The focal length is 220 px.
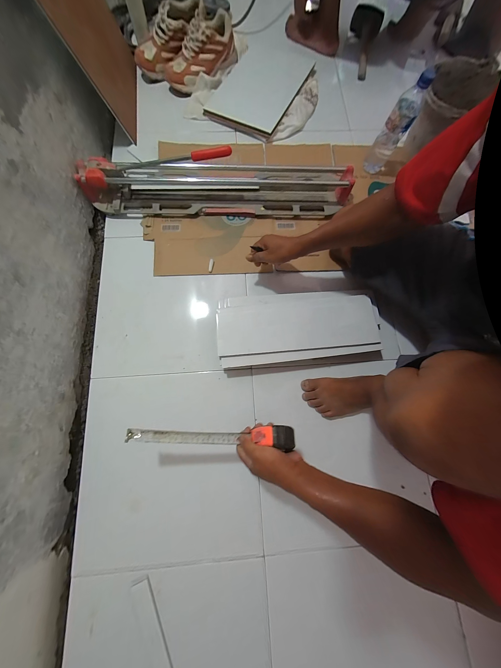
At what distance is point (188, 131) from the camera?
76.3 cm

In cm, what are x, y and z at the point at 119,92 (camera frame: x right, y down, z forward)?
(-42.3, -77.7, 70.4)

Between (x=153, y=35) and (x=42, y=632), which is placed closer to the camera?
(x=42, y=632)

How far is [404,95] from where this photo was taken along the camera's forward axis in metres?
0.584

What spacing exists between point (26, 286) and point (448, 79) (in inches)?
47.74

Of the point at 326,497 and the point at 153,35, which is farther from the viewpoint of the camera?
the point at 153,35

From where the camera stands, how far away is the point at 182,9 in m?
0.748

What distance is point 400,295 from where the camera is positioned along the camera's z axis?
50.2 centimetres

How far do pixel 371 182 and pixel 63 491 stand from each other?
4.019 feet

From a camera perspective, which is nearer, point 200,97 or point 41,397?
point 41,397

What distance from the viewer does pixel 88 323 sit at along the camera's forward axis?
0.607 metres

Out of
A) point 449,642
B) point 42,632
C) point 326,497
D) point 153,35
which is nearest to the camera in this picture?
point 326,497

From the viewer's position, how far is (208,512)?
53.6cm

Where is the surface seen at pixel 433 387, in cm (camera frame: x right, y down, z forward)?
(17.3, 5.1, 20.7)

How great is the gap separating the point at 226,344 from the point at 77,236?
50.4cm

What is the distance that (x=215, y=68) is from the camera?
778mm

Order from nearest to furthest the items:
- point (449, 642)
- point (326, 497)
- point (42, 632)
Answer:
point (326, 497) → point (42, 632) → point (449, 642)

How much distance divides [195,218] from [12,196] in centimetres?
38.6

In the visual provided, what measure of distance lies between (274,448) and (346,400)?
23.7 cm

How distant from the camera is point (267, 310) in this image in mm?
554

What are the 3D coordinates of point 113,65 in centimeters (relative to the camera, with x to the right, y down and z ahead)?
(-41.2, -80.7, 65.8)

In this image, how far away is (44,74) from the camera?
1.704ft

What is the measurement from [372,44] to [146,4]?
3.164ft
